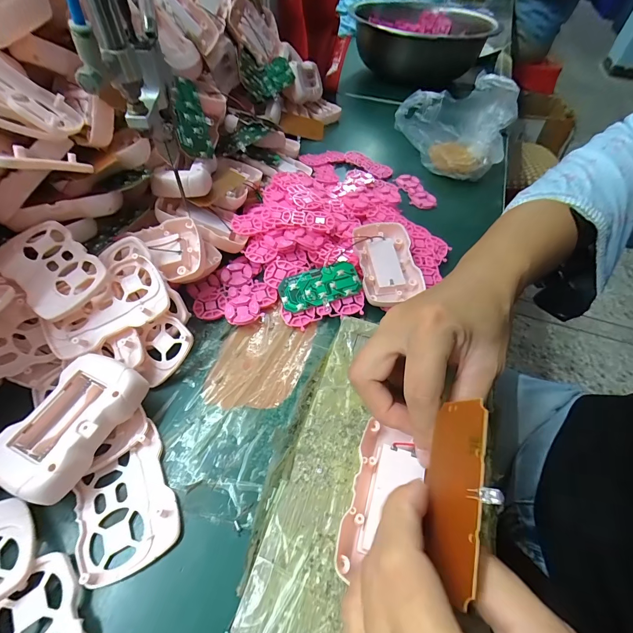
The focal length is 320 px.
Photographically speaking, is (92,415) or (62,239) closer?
(92,415)

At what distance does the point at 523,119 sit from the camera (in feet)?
4.631

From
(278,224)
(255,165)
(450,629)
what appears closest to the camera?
(450,629)

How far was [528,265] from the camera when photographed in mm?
211

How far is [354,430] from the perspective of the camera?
0.212 metres

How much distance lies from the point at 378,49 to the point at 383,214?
0.406 metres

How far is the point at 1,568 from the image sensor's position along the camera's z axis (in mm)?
169

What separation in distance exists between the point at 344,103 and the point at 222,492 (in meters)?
0.676

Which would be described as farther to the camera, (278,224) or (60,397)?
(278,224)

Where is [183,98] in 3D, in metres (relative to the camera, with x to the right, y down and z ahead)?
(-0.124, -0.204, 0.302)

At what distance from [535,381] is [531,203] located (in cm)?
23.4

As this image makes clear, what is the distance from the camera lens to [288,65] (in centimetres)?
45.2

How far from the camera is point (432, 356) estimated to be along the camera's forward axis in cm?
17.1

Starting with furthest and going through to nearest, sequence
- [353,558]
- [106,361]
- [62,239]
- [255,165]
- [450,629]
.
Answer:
[255,165] → [62,239] → [106,361] → [353,558] → [450,629]

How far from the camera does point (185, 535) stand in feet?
0.637

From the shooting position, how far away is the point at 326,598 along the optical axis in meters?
0.160

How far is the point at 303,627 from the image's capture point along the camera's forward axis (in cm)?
15.3

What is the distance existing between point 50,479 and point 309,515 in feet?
0.484

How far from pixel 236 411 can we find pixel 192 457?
41mm

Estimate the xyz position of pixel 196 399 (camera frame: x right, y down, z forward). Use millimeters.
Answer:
(-91, 63, 246)

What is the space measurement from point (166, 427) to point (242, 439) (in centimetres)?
5.6

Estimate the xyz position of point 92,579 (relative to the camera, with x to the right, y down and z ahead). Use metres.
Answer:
(-0.124, 0.145, 0.179)

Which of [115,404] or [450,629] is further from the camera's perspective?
[115,404]
